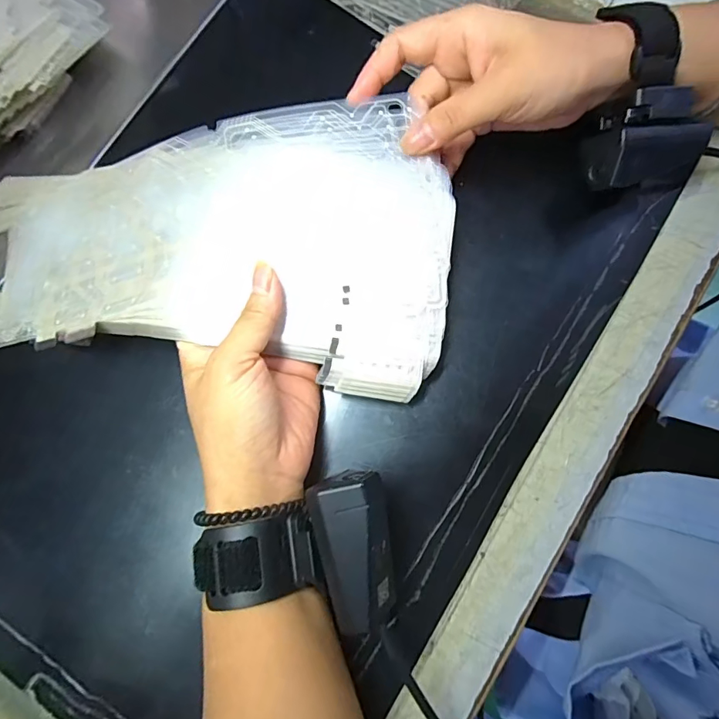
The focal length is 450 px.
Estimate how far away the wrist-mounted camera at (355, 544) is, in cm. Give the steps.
Edges: (339, 474), (374, 632)
True size: about 7.8 cm
Size in pixels = sqrt((374 - 339)^2 + (632 - 474)^2) = 162 px
Distance = focal length * true size / size in pixels = 450 * 7.8 / 162 = 21.7 cm
